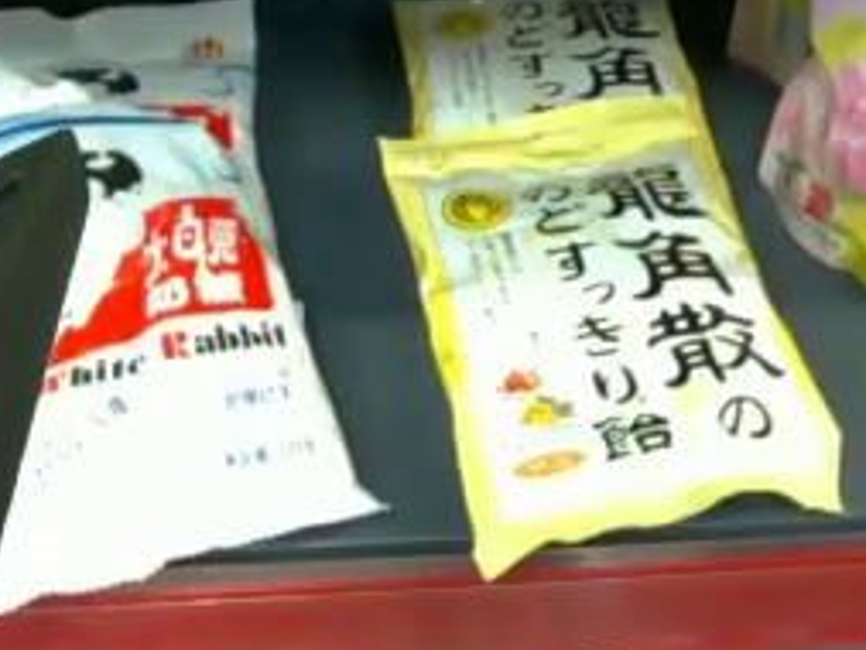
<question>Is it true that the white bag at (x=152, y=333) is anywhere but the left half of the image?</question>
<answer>No.</answer>
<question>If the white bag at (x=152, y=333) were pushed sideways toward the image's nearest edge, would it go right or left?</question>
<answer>Left.</answer>
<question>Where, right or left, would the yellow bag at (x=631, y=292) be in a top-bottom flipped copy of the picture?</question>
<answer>Right.</answer>
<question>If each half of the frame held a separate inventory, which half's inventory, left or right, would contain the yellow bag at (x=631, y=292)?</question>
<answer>Right.</answer>
